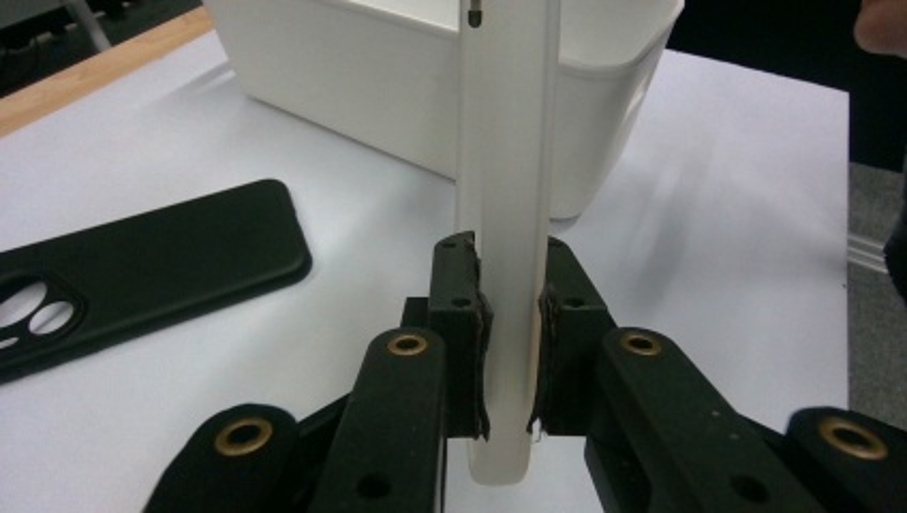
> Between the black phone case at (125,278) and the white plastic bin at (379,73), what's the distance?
0.161 meters
